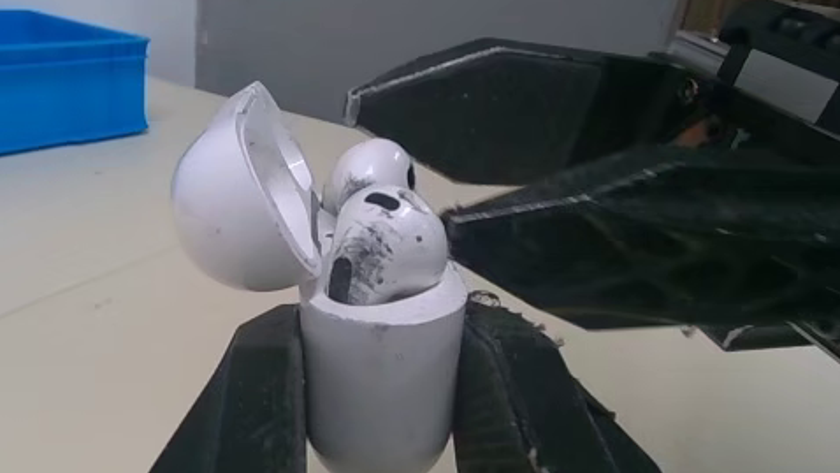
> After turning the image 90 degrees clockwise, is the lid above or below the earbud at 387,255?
above
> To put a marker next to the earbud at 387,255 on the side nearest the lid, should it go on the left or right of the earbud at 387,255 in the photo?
left
